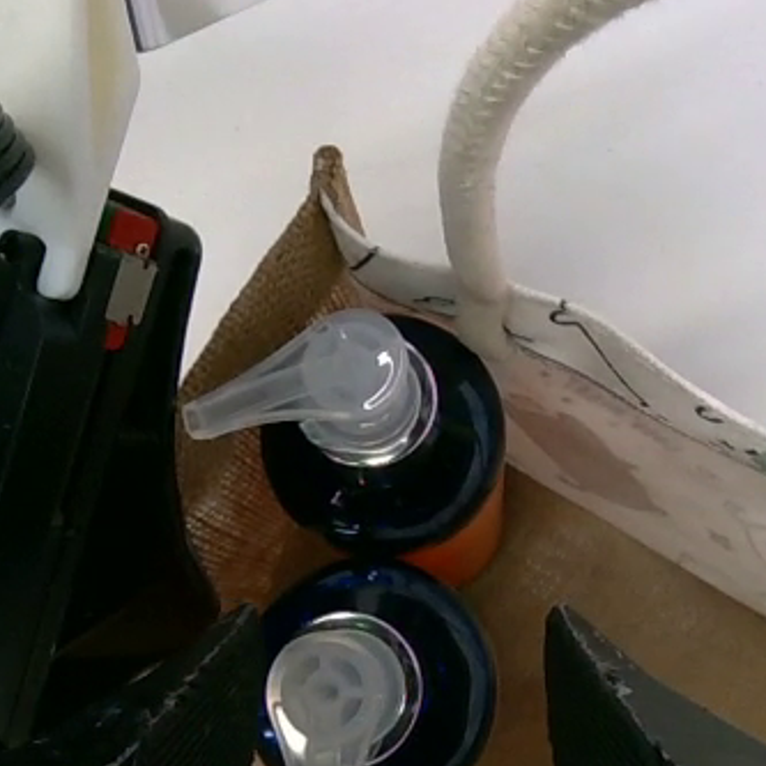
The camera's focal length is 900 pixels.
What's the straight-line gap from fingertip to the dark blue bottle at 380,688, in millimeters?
Measured from the fingertips, the dark blue bottle at 380,688 is 13mm away.
